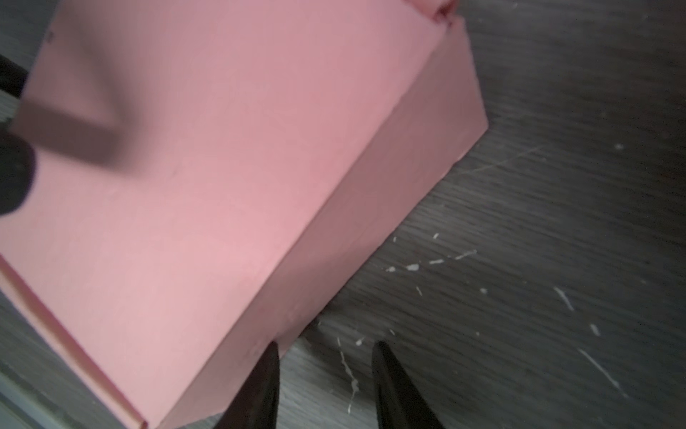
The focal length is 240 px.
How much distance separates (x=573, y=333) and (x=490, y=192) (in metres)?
0.05

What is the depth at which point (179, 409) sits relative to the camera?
0.08 meters

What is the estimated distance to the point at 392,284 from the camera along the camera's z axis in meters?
0.10

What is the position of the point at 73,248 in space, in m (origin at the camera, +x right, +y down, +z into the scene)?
(-0.086, 0.010, 0.081)

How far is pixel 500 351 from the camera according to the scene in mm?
91

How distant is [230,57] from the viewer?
0.205ft

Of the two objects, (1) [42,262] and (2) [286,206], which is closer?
(2) [286,206]

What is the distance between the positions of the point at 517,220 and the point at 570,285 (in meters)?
0.03

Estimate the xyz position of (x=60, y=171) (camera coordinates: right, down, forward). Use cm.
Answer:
(-9.0, -1.4, 8.1)

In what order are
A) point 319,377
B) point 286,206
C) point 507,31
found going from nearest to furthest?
1. point 286,206
2. point 507,31
3. point 319,377

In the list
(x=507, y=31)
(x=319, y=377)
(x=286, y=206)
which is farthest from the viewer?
(x=319, y=377)

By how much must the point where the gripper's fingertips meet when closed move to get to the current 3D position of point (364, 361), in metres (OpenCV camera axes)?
(0.017, 0.009, 0.010)

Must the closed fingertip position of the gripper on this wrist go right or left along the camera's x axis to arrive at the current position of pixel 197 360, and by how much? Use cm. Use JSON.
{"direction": "left", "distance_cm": 3.7}

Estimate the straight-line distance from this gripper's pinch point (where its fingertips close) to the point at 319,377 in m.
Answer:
0.02

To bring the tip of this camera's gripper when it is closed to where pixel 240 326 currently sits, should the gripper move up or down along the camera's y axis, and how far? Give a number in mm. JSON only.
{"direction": "up", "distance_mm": 21}

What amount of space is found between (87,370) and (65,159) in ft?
0.22

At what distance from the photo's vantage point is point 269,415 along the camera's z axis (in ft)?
0.26

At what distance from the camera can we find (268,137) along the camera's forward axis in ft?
0.21

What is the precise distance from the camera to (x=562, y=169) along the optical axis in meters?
0.08

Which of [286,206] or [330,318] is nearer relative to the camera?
[286,206]

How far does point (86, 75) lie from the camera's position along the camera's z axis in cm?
7.4

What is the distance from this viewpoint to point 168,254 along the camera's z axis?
7.1cm

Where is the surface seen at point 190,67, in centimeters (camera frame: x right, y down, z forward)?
(-3.7, -3.8, 6.5)

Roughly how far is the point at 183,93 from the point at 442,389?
134 mm

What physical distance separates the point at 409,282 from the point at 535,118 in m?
0.07

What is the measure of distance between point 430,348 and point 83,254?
13.0 centimetres
